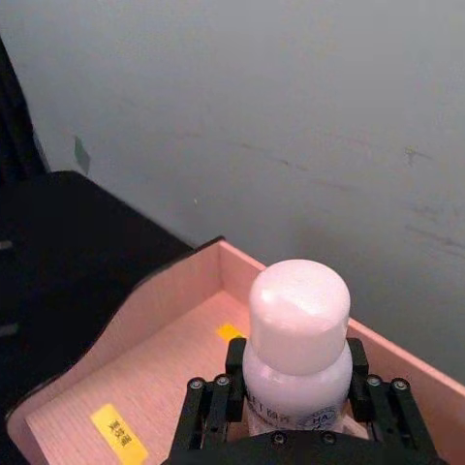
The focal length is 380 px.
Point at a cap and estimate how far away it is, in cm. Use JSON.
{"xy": [300, 300], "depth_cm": 12.0}
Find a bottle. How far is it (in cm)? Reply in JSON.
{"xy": [297, 365], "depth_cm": 12.4}
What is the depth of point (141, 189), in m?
0.596
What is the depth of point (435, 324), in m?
0.324
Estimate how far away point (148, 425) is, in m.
0.245
